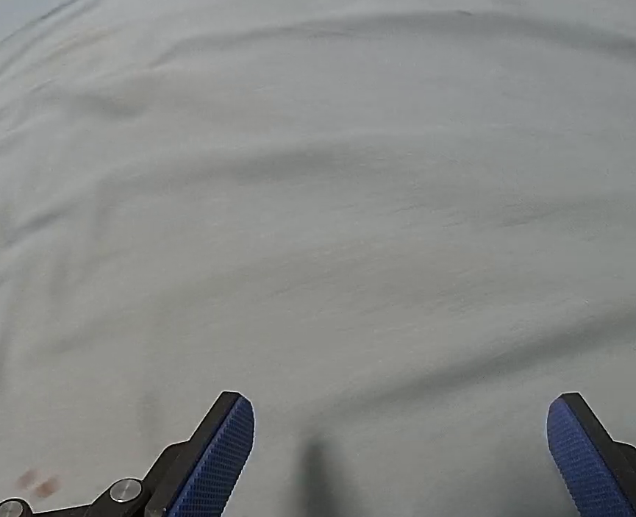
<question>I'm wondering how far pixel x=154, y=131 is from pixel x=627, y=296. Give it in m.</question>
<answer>Close to 0.329 m.</answer>
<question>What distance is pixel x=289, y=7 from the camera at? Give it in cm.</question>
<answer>It's roughly 37.7 cm from the lens.</answer>
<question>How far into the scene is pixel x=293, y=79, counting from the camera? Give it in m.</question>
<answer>Roughly 0.317 m from the viewpoint.</answer>
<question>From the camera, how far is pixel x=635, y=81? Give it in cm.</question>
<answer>Roughly 27.5 cm from the viewpoint.</answer>
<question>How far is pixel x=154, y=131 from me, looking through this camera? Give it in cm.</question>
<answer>Depth: 31.8 cm.</answer>
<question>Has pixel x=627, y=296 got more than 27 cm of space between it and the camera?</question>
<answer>no</answer>
